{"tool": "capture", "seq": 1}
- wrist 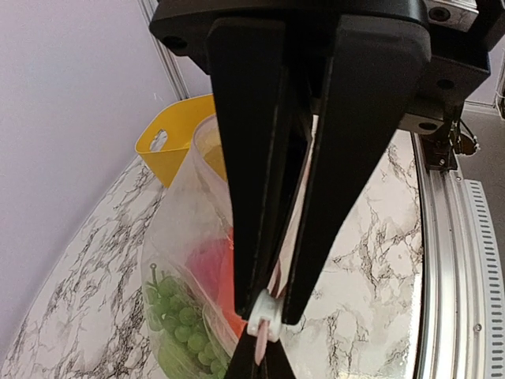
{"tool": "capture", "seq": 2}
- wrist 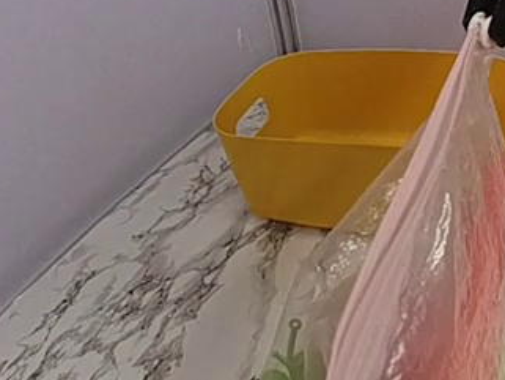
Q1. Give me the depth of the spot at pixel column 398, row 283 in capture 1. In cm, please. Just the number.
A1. 31.6

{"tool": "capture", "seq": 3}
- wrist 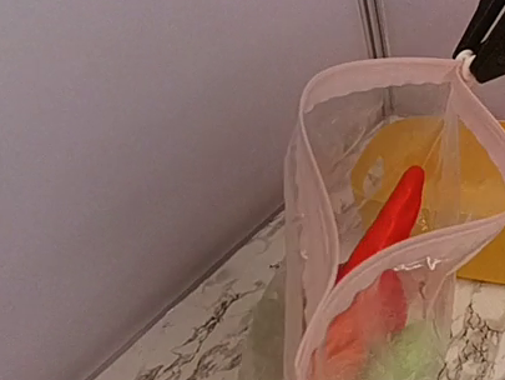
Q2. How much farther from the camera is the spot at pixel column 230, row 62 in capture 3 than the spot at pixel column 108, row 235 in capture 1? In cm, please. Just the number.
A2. 8.8

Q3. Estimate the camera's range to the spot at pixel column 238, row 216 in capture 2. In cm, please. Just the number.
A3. 59.7

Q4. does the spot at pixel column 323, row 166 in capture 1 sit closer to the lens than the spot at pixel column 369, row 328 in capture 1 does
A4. yep

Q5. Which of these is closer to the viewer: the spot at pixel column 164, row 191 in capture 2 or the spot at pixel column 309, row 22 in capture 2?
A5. spot at pixel column 164, row 191 in capture 2

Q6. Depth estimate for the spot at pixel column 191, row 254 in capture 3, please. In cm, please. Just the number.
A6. 61.5

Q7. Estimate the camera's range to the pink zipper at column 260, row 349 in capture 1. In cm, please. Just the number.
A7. 6.9

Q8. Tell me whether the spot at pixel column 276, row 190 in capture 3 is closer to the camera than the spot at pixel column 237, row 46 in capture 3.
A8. nope

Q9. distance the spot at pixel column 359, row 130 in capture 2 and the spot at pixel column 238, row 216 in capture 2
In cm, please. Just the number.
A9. 19.7

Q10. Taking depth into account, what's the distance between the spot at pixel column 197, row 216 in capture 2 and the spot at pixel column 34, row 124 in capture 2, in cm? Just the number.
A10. 22.4

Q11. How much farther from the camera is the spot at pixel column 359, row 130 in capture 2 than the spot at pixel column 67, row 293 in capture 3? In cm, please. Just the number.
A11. 17.3

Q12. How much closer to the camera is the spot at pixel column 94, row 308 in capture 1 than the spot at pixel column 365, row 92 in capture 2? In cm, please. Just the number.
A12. 24.5

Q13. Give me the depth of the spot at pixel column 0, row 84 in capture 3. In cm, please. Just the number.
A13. 39.5

